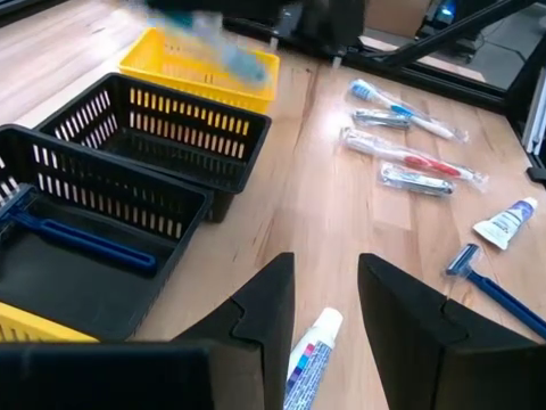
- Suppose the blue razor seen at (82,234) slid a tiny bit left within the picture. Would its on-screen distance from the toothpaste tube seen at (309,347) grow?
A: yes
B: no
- A
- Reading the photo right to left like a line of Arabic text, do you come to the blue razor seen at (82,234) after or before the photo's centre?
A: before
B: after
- B
